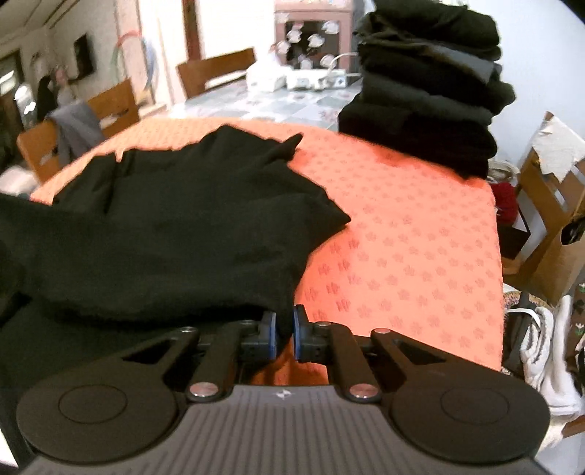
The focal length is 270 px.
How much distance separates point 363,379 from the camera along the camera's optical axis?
0.060 metres

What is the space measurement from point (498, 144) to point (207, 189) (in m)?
1.111

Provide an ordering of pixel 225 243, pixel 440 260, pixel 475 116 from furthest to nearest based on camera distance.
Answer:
pixel 475 116
pixel 440 260
pixel 225 243

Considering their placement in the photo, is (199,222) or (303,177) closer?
(199,222)

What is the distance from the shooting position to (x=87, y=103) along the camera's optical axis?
596mm

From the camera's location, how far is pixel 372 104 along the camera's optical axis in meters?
0.361

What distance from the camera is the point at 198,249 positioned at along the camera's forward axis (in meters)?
0.191

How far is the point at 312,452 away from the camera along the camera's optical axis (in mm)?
39

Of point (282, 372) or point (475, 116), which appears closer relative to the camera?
point (282, 372)

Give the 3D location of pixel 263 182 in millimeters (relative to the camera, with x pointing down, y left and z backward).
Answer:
(-73, 25, -304)

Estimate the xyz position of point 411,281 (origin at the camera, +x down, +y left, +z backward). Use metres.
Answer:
(0.031, -0.114, -0.227)

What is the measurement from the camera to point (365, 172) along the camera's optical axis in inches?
14.06

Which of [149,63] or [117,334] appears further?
[149,63]

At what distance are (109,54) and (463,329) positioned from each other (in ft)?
13.138

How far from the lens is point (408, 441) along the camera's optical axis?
39 millimetres

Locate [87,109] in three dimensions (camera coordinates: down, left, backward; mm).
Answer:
(-425, 611, -600)

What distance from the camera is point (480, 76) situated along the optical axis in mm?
238

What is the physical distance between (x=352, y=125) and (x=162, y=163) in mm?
299

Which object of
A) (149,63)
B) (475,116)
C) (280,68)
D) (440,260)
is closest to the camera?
(440,260)

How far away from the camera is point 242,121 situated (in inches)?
20.69

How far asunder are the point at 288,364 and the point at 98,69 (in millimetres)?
4253

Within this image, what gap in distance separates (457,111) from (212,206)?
34.9 centimetres

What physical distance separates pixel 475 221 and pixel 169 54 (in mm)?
3056
